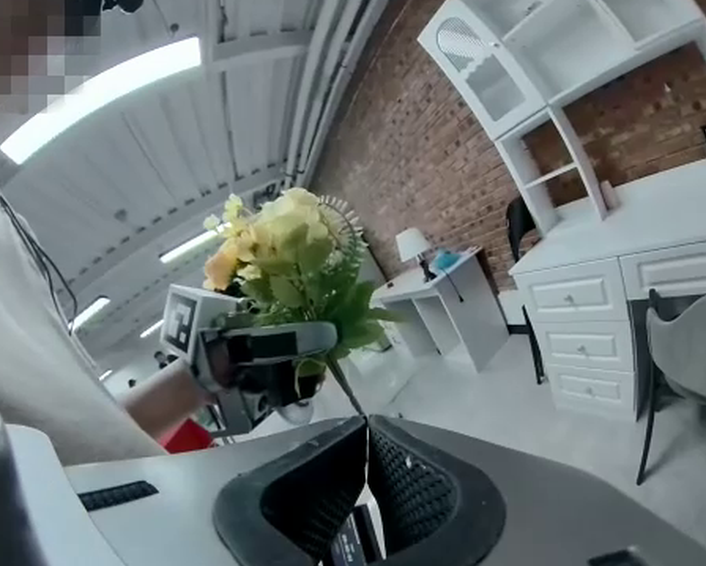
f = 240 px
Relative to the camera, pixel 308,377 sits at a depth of 9 in.
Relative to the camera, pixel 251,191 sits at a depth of 119 in.
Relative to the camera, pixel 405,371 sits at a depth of 80 in.
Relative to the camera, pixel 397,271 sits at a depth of 104 in.
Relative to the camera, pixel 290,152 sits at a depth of 93 in.
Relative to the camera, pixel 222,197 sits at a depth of 111 in.
